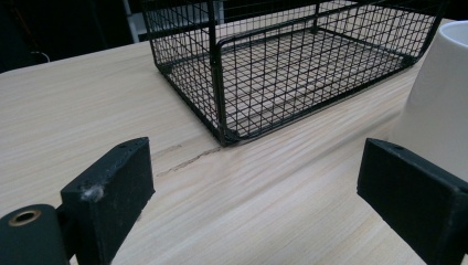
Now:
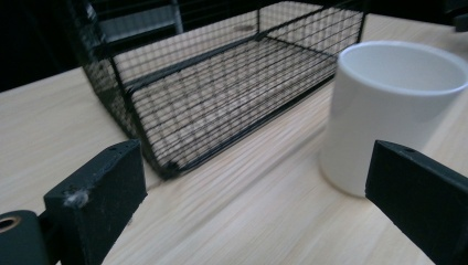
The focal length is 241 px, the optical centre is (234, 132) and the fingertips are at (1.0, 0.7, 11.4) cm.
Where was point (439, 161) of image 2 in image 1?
out of view
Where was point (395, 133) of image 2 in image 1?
out of view
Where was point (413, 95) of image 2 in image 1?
out of view
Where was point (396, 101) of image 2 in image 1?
out of view
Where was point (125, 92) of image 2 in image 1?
[215, 43]
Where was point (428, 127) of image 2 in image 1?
out of view
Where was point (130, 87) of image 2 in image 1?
[221, 39]
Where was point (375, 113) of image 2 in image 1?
out of view
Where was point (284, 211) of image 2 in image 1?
[348, 190]
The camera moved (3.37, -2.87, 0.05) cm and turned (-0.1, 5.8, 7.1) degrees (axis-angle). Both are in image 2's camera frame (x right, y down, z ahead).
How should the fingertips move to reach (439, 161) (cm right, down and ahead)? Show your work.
Same point in image 1: out of view, so can't triangulate
Depth ≈ 21.5 cm
Right of the camera ≈ 18.6 cm
Down from the camera ≈ 2.6 cm
Offset = (right, down, depth) - fingertips = (18.6, 2.6, 21.5) - (1.0, 0.7, 11.4) = (17.6, 1.9, 10.1) cm
Between the fingers? no
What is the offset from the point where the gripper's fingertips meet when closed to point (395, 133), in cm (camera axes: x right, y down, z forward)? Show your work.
Same point in image 1: out of view, so can't triangulate
Depth ≈ 14.1 cm
Right of the camera ≈ 9.6 cm
Down from the camera ≈ 0.0 cm
Offset = (right, down, depth) - fingertips = (9.6, 0.0, 14.1) - (1.0, 0.7, 11.4) = (8.6, -0.7, 2.7) cm
Between the fingers? no
